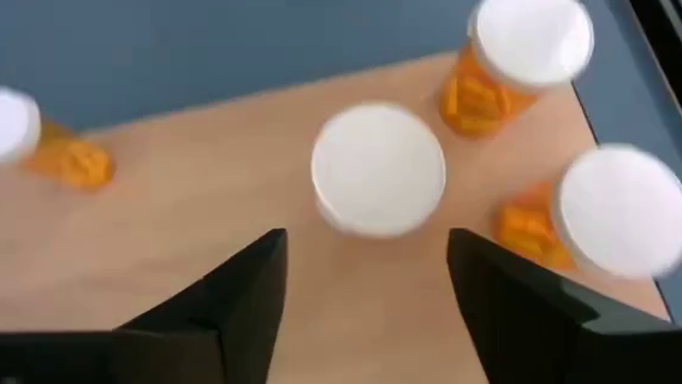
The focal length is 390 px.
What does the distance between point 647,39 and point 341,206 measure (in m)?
0.28

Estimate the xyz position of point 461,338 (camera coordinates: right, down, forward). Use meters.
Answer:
(0.056, 0.068, 0.182)

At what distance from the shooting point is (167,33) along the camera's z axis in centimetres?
25.9

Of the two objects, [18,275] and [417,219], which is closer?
[417,219]

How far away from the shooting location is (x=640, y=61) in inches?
10.42

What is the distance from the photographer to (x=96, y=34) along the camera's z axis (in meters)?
0.26

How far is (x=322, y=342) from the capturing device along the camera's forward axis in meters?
0.18

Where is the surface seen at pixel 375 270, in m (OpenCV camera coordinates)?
(0.017, 0.037, 0.188)

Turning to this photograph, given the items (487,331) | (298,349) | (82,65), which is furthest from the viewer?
(82,65)

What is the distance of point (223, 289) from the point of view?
0.07 meters

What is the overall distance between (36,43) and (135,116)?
88mm

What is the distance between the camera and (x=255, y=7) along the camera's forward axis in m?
0.27

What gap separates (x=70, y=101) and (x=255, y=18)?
0.13m

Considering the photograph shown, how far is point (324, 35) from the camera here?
0.26 metres

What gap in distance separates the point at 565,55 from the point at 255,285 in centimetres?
13.6

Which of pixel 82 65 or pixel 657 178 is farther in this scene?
pixel 82 65

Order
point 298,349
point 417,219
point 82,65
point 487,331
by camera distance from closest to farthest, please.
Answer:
1. point 487,331
2. point 417,219
3. point 298,349
4. point 82,65

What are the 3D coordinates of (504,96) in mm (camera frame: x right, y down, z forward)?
(66, -38, 155)

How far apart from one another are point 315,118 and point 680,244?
15.6cm

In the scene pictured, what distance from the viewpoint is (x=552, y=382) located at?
0.217 ft

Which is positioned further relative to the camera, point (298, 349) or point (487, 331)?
point (298, 349)

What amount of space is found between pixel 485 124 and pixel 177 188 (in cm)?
15.6

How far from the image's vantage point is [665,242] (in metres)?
0.13
